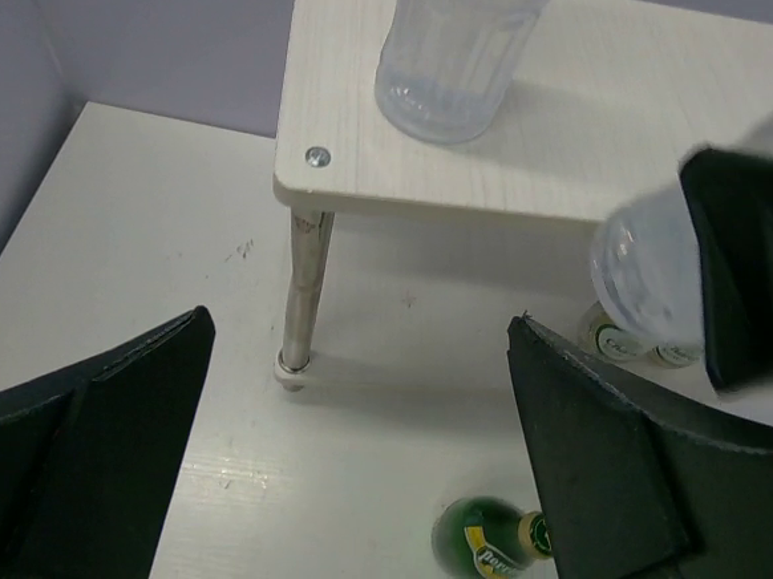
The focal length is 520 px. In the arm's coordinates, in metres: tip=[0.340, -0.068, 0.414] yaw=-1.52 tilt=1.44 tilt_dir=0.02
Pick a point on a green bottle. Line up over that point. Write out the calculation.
Green bottle: at (482, 538)
Where the gripper would land: (286, 503)
Gap right in the image ≈ 0.142 m
Gap up in the image ≈ -0.034 m
Image right, in the arm's axes = (cos(yaw), sin(yaw)) = (cos(-1.52), sin(-1.52)) = (0.051, -0.999)
Image up, in the arm's axes = (-sin(yaw), cos(yaw)) = (0.999, 0.051)
Move = gap right × image right + gap up × image up = 0.142 × (0.051, -0.999) + (-0.034) × (0.999, 0.051) = (-0.027, -0.144) m
New position = tip + move = (0.340, -0.068) + (-0.027, -0.144) = (0.313, -0.212) m
Distance to move = √((-0.027)² + (-0.144)²) = 0.147 m
Lined up before the move (within 0.02 m)? 0.147 ≥ 0.02, so no
